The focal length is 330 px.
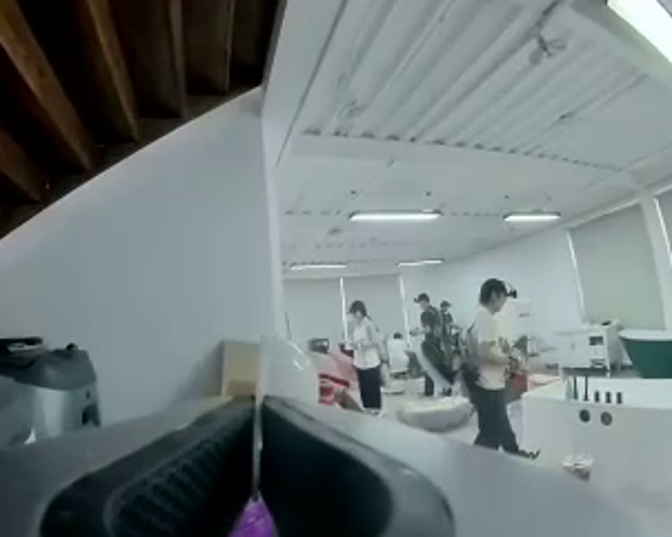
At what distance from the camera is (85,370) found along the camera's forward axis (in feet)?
3.17

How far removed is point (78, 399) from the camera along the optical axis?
0.88 meters

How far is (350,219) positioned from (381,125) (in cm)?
151.6

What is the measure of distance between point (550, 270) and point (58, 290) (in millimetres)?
6030

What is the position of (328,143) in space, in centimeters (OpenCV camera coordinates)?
(-4.0, -96.1, 249.8)

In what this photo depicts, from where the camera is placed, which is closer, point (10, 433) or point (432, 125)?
point (10, 433)

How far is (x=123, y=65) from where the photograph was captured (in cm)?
99.2

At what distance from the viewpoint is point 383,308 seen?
562.4 centimetres

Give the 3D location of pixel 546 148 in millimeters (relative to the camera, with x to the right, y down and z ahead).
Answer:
(2199, -1166, 3165)

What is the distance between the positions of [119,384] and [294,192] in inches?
104.89

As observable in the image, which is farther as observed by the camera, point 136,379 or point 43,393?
point 136,379

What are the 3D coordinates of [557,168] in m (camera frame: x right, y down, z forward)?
(2.571, -1.073, 3.541)

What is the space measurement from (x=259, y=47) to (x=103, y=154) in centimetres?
96.0

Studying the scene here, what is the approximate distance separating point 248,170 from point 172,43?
0.77 metres

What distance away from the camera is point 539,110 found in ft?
8.06

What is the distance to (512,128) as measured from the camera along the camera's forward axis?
8.931ft

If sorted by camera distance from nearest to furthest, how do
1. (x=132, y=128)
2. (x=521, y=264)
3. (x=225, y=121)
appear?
(x=132, y=128)
(x=225, y=121)
(x=521, y=264)

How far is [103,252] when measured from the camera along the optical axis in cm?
130.6

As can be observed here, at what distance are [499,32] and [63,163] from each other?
7.828ft

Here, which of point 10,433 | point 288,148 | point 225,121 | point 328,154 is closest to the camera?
point 10,433

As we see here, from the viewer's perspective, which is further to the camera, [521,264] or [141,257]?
[521,264]

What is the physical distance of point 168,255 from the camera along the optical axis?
1443mm

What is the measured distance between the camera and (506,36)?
63.89 inches
